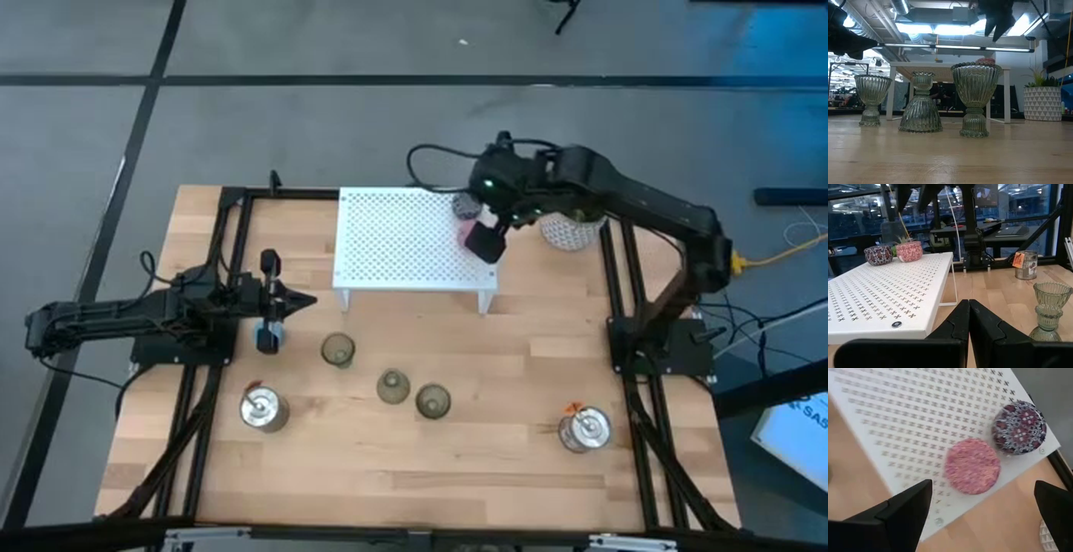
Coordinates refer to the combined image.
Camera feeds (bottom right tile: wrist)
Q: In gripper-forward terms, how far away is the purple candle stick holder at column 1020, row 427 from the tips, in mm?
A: 93 millimetres
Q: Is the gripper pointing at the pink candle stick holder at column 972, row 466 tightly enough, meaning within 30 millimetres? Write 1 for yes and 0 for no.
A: 1
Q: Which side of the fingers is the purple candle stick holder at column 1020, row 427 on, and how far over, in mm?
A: Right by 46 millimetres
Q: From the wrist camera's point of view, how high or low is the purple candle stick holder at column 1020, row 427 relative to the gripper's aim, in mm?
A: Up by 24 millimetres
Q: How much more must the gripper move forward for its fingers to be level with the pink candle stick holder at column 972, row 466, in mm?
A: 69 millimetres
